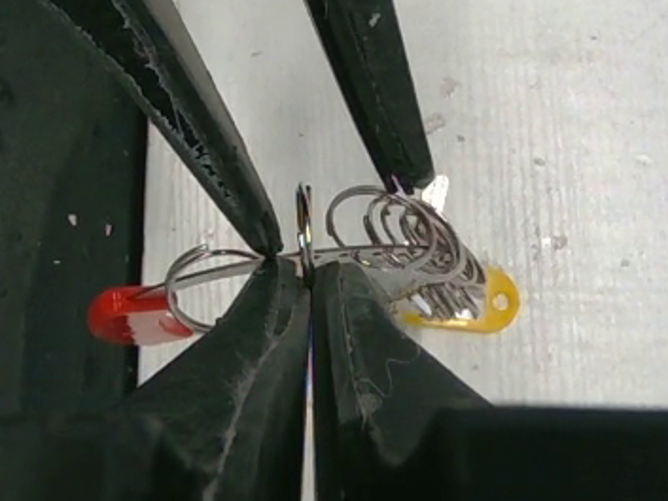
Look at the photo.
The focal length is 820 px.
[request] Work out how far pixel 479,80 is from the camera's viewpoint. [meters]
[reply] 0.306 m
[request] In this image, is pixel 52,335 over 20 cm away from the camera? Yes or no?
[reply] yes
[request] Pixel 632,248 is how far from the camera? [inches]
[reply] 11.4 in
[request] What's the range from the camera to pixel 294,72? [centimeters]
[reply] 31.3 cm
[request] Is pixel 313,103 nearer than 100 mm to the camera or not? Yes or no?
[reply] no
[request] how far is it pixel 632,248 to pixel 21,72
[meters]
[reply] 0.242 m
